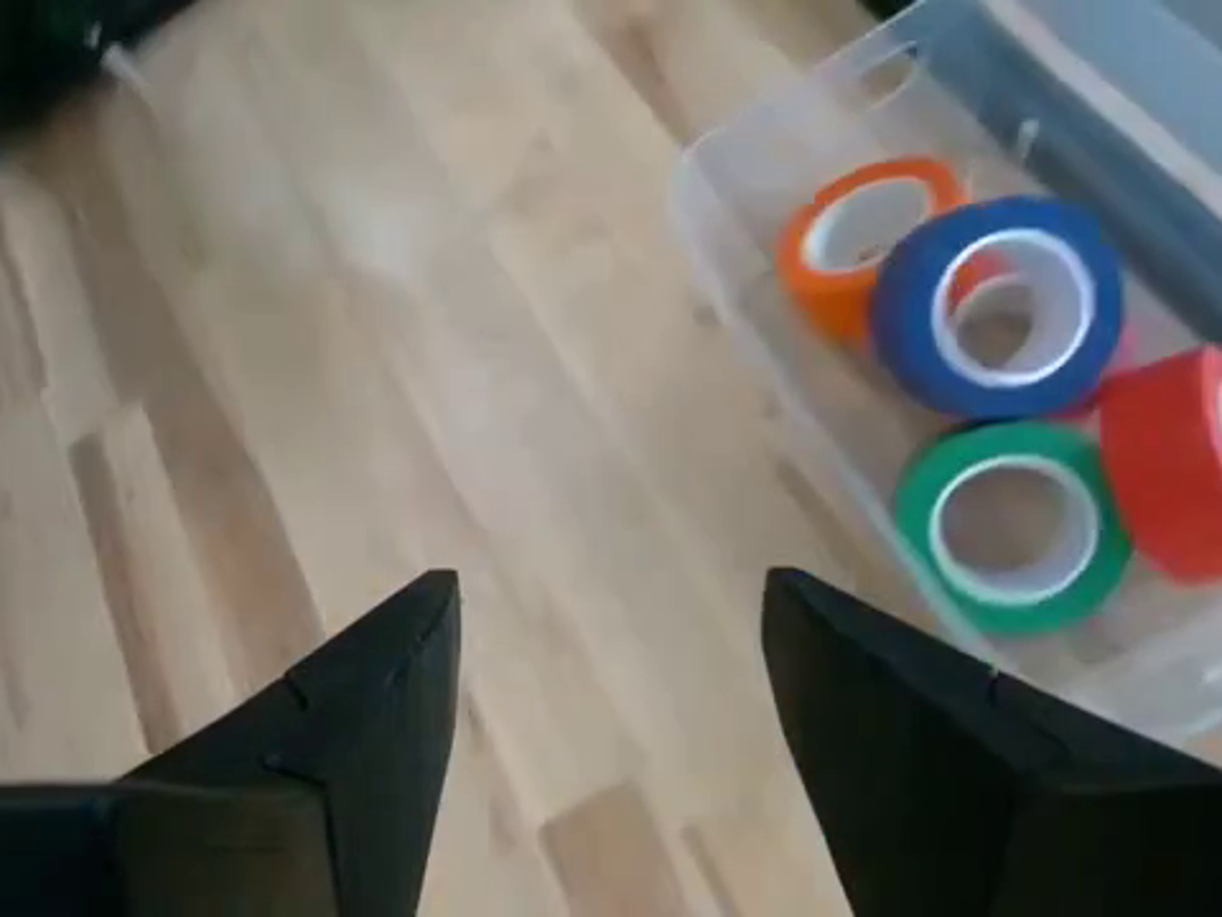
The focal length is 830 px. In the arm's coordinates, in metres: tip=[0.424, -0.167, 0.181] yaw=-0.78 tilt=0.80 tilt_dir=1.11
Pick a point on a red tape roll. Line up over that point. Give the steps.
Red tape roll: pixel (1187, 441)
Where the gripper would land: (748, 718)
Error right in the image ≈ 0.118 m
Error up in the image ≈ 0.058 m
Image right, in the arm's axes = (cos(yaw), sin(yaw)) = (cos(-0.78), sin(-0.78)) = (0.711, -0.703)
Image up, in the arm's axes = (-sin(yaw), cos(yaw)) = (0.703, 0.711)
Move = error right × image right + error up × image up = 0.118 × (0.711, -0.703) + 0.058 × (0.703, 0.711) = (0.125, -0.042) m
Target = tip + move = (0.424, -0.167) + (0.125, -0.042) = (0.549, -0.209) m
Length of the move = √(0.125² + (-0.042)²) = 0.132 m
Lined up before moving (within 0.02 m)? 0.132 ≥ 0.02, so no
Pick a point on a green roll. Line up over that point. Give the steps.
Green roll: pixel (1029, 599)
Where the gripper would land: (748, 718)
Error right in the image ≈ 0.084 m
Error up in the image ≈ 0.028 m
Image right, in the arm's axes = (cos(yaw), sin(yaw)) = (cos(-0.78), sin(-0.78)) = (0.711, -0.703)
Image up, in the arm's axes = (-sin(yaw), cos(yaw)) = (0.703, 0.711)
Move = error right × image right + error up × image up = 0.084 × (0.711, -0.703) + 0.028 × (0.703, 0.711) = (0.079, -0.039) m
Target = tip + move = (0.424, -0.167) + (0.079, -0.039) = (0.503, -0.206) m
Length of the move = √(0.079² + (-0.039)²) = 0.088 m
Lined up before moving (within 0.02 m)? 0.088 ≥ 0.02, so no
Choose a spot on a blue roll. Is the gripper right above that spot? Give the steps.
Blue roll: pixel (1029, 238)
Where the gripper would land: (748, 718)
Error right in the image ≈ 0.093 m
Error up in the image ≈ 0.117 m
Image right, in the arm's axes = (cos(yaw), sin(yaw)) = (cos(-0.78), sin(-0.78)) = (0.711, -0.703)
Image up, in the arm's axes = (-sin(yaw), cos(yaw)) = (0.703, 0.711)
Move = error right × image right + error up × image up = 0.093 × (0.711, -0.703) + 0.117 × (0.703, 0.711) = (0.148, 0.018) m
Target = tip + move = (0.424, -0.167) + (0.148, 0.018) = (0.572, -0.149) m
Length of the move = √(0.148² + 0.018²) = 0.149 m
Lined up (within 0.02 m)? 0.149 ≥ 0.02, so no
